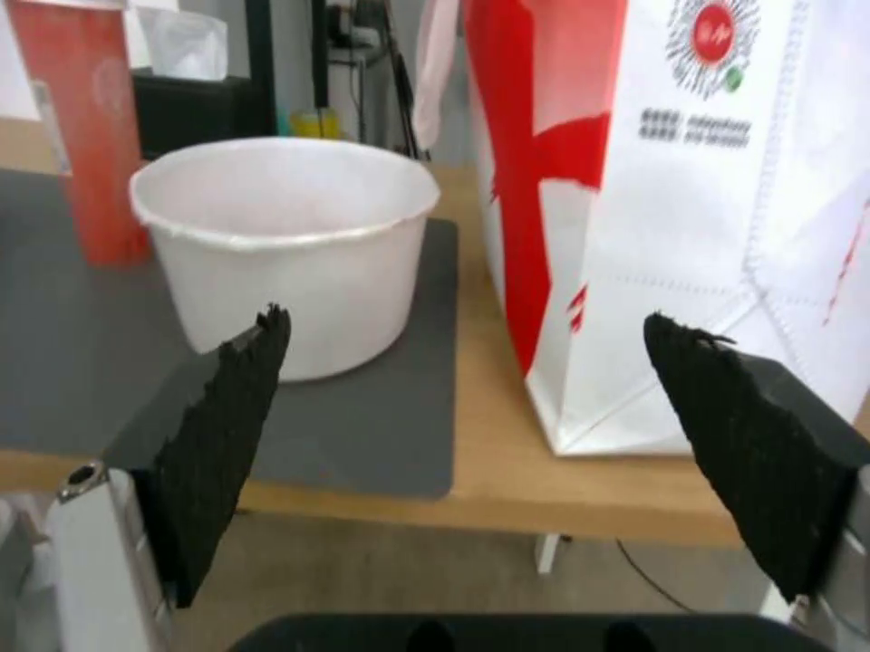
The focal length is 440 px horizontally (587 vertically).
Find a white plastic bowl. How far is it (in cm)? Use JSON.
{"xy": [255, 250], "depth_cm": 25.8}
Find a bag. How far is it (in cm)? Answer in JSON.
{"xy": [675, 146], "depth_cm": 23.1}
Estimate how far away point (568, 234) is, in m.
0.258
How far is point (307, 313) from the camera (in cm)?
29.2
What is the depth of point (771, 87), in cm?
22.2
